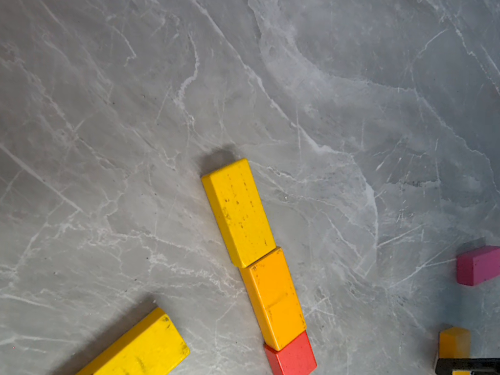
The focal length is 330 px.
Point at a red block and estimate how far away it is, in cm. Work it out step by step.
Location: (293, 363)
Edge pixels: (272, 369), (314, 355)
Size in the image = sqrt((314 - 272)**2 + (369 - 355)**2) = 44 px
Physical size ~ 3.3 cm
Distance from the camera = focal length * physical size / size in the image = 330 * 3.3 / 44 = 24.8 cm
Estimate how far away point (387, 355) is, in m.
0.30
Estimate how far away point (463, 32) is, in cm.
33.4
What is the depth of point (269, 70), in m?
0.23
